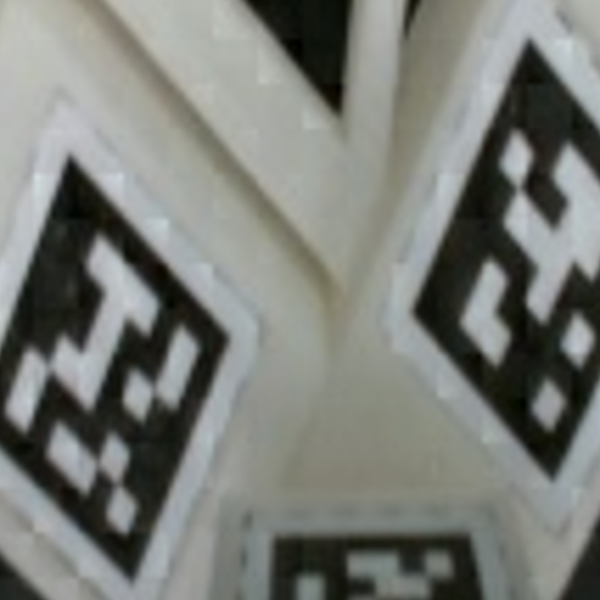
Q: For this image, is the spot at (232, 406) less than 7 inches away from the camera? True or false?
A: true
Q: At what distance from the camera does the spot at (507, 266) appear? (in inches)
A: 3.7 inches
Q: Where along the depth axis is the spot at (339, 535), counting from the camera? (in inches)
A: 3.1 inches
